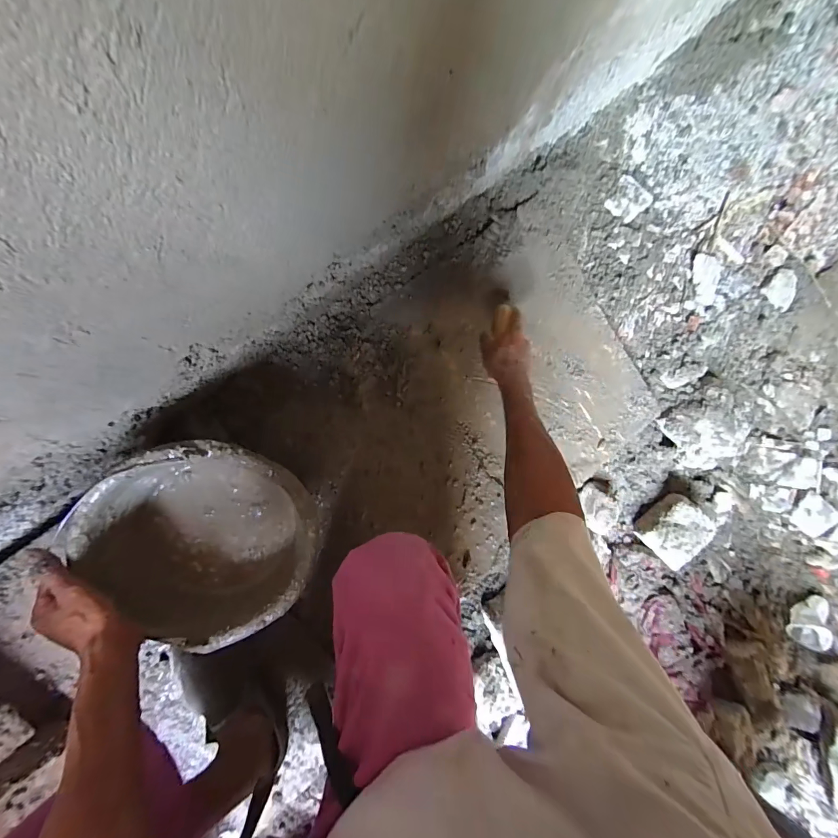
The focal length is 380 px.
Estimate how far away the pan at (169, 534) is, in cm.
48.5
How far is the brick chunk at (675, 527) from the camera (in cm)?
76.9
